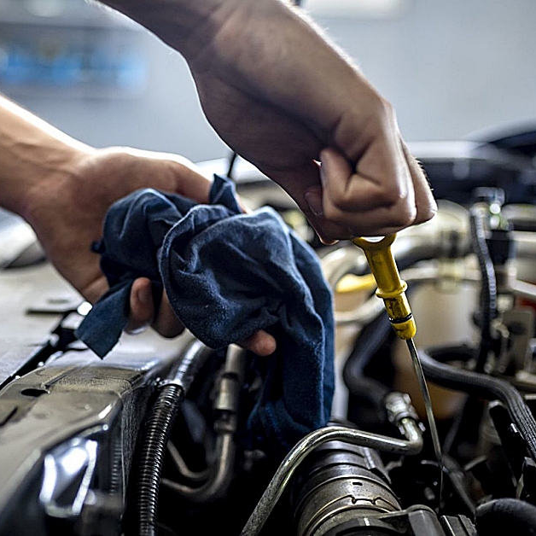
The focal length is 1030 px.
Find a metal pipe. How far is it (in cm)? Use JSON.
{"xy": [221, 433], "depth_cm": 72.4}
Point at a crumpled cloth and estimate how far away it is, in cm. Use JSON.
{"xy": [226, 295], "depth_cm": 68.5}
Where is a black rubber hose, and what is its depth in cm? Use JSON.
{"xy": [483, 288], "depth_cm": 82.7}
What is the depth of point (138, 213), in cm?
72.0
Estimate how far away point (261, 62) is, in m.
0.591
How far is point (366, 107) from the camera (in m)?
0.576
